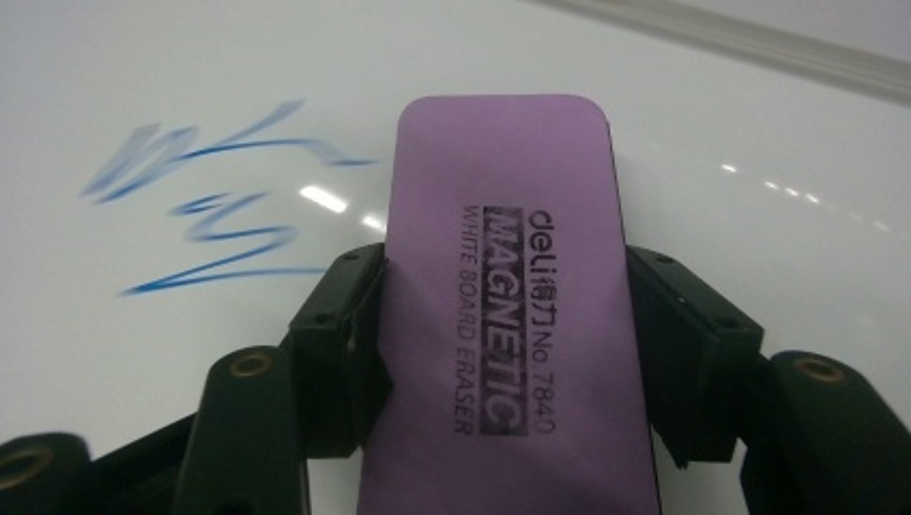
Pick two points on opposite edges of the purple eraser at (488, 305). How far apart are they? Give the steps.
Physical span ≈ 4.4 cm
Edge pixels: (383, 305), (630, 305)
Span in the image = 630 - 383 = 247 px
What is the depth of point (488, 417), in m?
0.076
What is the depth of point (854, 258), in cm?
12.3
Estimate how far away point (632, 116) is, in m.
0.144
